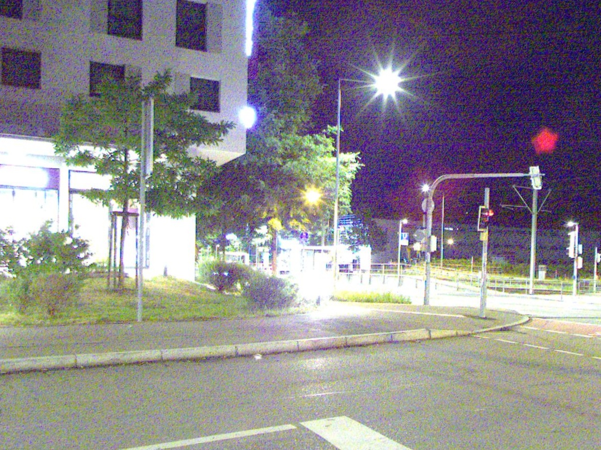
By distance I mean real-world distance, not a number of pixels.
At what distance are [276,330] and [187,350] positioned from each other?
6.59 ft

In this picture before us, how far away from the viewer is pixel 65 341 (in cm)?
746

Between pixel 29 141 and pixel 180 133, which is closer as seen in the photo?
pixel 180 133

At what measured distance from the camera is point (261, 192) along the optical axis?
101 feet

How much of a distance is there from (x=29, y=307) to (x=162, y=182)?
4221 mm

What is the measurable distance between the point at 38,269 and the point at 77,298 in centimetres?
109

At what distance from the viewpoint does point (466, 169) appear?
76.4 ft

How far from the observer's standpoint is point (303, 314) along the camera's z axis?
1107 centimetres

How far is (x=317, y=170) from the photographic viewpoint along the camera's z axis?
30175 millimetres

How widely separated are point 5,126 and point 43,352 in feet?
39.3

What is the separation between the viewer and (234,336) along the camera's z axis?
841cm

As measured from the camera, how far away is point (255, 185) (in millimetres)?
30381

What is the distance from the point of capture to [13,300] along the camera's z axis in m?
9.59

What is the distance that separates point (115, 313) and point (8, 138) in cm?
1056

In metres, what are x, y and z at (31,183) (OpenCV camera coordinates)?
(-9.45, -1.37, 19.50)

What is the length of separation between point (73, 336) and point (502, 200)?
34.2 m

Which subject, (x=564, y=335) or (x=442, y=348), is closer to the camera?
(x=442, y=348)

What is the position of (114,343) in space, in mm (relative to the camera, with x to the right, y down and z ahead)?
(-2547, 1559, 7419)

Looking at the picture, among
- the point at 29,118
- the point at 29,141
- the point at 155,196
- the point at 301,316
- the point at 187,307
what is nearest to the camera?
the point at 301,316

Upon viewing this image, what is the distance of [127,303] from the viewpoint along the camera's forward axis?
11890 mm

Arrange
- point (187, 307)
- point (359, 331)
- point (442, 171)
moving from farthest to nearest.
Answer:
point (442, 171) → point (187, 307) → point (359, 331)

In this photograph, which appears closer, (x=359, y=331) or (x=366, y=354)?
(x=366, y=354)

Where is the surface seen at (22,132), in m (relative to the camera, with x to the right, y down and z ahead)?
(-8.32, -2.64, 16.66)
